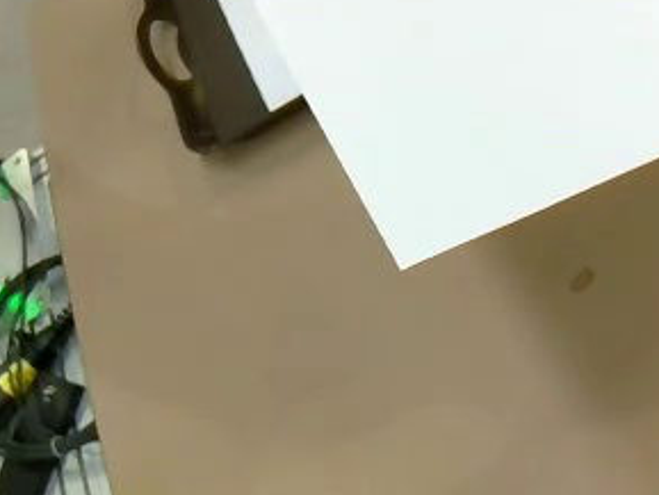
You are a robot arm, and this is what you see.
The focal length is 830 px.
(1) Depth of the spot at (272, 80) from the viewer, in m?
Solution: Roughly 0.641 m from the viewpoint.
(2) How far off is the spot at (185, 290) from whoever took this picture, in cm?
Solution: It's roughly 60.4 cm from the lens.
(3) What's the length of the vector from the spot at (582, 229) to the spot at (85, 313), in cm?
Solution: Straight line: 38.6 cm.
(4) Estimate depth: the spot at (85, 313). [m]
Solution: About 0.639 m.
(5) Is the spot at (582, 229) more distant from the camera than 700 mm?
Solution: no
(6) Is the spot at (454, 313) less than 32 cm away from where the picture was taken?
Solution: no
